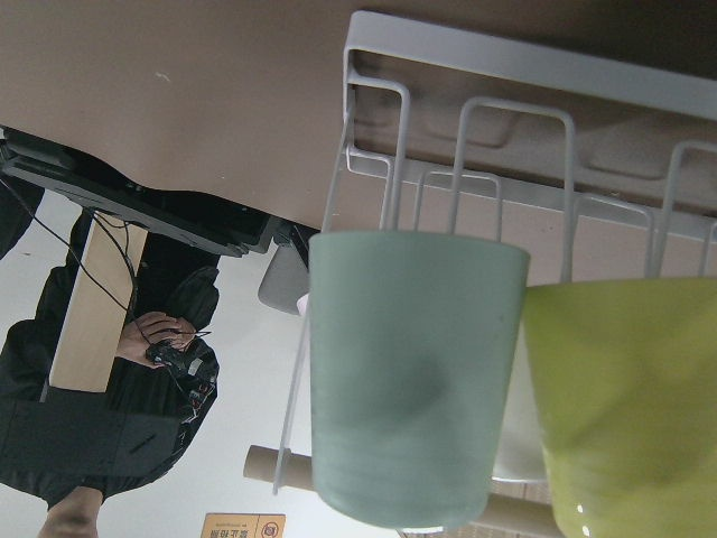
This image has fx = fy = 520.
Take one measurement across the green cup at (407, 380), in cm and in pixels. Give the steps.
Real span ≈ 6.1 cm
Edge pixels: (312, 380), (508, 380)
Apparent span = 508 − 312 = 196 px
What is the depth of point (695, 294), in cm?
14.3
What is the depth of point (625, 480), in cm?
14.9
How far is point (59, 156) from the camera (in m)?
0.435
